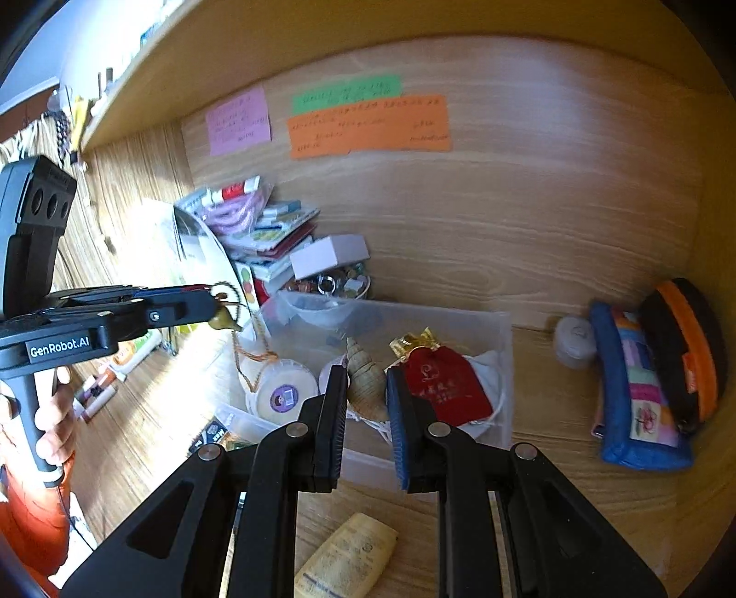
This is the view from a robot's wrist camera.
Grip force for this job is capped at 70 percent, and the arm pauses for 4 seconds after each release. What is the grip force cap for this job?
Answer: 70 percent.
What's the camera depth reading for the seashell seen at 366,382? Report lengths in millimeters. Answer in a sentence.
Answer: Its depth is about 119 millimeters.
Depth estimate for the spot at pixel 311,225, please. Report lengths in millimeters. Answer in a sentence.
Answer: That's 381 millimeters.
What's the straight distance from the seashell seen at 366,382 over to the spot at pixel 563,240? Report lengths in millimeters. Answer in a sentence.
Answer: It comes to 277 millimeters.
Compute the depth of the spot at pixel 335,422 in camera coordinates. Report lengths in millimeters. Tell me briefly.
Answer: 84 millimeters.
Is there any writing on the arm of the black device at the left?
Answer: Yes, there is.
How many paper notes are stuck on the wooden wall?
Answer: Three.
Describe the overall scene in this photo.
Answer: A gripper's black jaws reach over a wooden desk, holding a spiral shell above a clear plastic bin with a red pouch and other small items in it. A hand at the left holds another black gripper with a corded item at its tip. Books and odds and ends are piled behind the bin, zippered pouches sit at the right, and colored notes are stuck on the wooden back panel.
